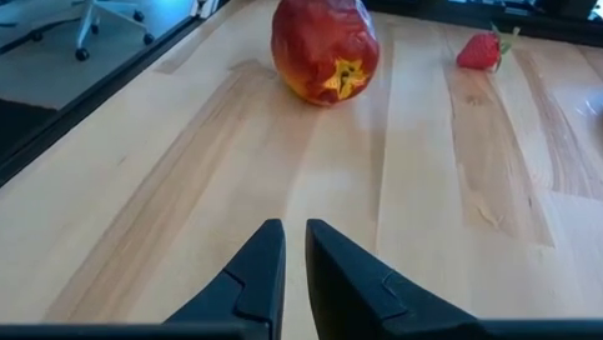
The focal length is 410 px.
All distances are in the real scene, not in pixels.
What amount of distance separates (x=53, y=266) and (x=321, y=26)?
204 millimetres

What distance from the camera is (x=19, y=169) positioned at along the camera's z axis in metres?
0.20

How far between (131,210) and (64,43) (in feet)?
7.82

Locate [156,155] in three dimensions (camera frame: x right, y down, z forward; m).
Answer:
(-0.083, -0.008, 0.226)

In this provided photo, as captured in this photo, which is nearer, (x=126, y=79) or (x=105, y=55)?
(x=126, y=79)

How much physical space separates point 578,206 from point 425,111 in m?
0.11

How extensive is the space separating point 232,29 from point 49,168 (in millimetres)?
243

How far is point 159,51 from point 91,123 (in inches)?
4.47

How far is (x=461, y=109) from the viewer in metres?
0.32

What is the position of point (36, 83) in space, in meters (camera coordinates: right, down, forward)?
(-1.204, -0.397, 1.743)

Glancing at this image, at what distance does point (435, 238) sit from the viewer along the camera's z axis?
204mm

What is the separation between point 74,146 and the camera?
0.727ft

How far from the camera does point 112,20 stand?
233.2cm

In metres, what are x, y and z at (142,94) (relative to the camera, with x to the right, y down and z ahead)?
(-0.111, -0.053, 0.278)

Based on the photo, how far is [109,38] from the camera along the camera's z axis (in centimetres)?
221.7

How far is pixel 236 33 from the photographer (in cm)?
38.7

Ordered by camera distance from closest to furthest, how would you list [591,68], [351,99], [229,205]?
[229,205] → [351,99] → [591,68]

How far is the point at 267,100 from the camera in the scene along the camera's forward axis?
0.29m

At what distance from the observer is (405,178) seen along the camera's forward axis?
0.24 meters

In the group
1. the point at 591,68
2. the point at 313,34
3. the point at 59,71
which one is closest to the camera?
the point at 313,34

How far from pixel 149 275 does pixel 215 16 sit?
12.74 inches

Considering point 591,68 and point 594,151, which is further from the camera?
point 591,68

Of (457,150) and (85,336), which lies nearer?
(85,336)
